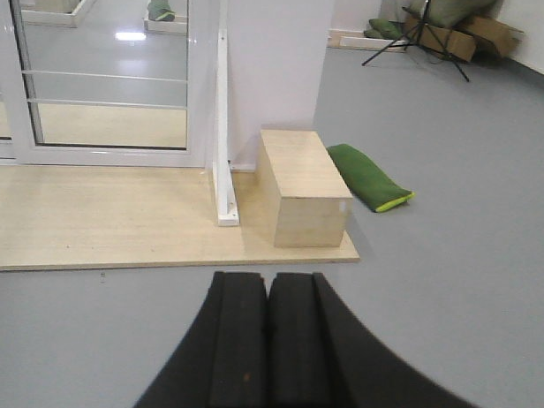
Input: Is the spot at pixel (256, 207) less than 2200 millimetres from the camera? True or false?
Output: true
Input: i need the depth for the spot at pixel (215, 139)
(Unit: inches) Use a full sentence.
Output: The spot at pixel (215, 139) sits 64.7 inches from the camera.
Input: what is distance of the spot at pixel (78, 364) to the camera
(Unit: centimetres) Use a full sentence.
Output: The spot at pixel (78, 364) has a depth from the camera of 108.0 centimetres.
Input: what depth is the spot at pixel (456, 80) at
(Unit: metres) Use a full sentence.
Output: Seen from the camera, the spot at pixel (456, 80) lies at a depth of 3.434 metres.
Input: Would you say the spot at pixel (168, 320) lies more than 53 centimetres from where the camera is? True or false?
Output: true
